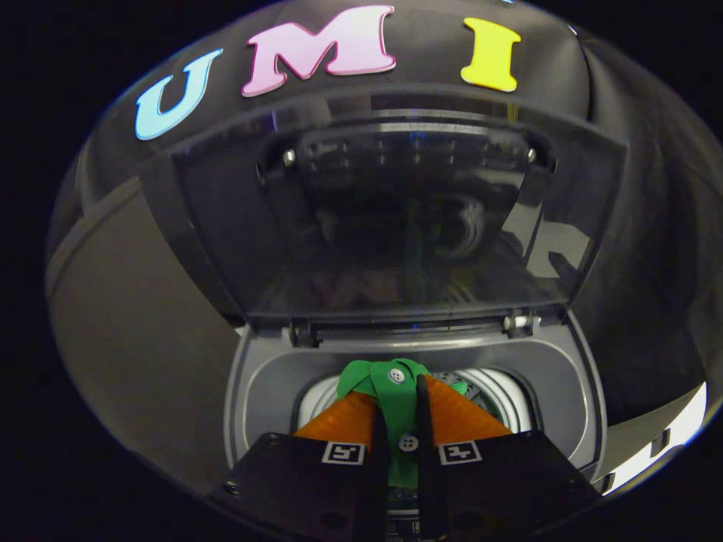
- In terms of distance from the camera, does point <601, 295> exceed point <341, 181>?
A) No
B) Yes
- B
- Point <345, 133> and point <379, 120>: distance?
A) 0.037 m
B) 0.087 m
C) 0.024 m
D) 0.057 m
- C
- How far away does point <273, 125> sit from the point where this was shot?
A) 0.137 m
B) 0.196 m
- A
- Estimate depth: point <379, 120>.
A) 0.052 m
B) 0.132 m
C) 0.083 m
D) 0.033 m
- B
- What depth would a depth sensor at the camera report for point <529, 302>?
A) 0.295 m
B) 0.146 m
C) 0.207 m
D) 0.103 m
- C
